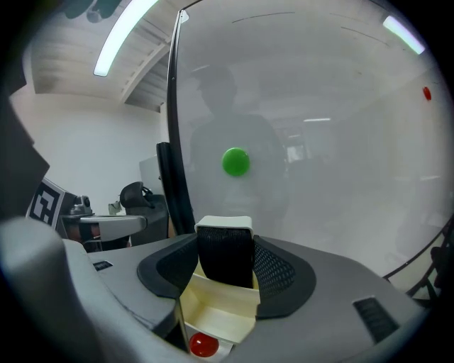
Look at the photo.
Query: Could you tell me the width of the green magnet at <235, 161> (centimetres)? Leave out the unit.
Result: 3
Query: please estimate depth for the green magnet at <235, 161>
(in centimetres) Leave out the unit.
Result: 13
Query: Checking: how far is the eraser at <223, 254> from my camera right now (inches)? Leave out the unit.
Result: 3
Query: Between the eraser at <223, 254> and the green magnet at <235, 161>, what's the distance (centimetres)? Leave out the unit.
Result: 10
